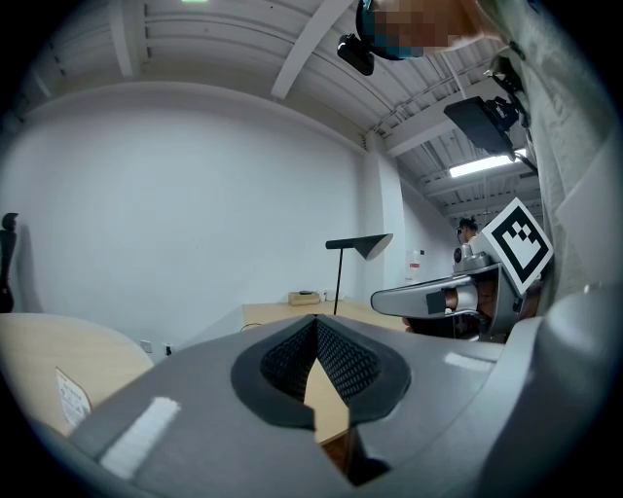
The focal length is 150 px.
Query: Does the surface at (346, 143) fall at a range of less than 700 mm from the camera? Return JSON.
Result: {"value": false}
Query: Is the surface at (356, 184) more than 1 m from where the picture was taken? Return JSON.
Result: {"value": true}
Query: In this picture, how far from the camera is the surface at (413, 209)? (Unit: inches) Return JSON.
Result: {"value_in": 109.7}
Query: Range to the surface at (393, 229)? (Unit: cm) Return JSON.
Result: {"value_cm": 170.3}
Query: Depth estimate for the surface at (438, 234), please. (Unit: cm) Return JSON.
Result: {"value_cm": 373.4}
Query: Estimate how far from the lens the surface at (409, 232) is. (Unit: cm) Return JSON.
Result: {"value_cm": 259.3}
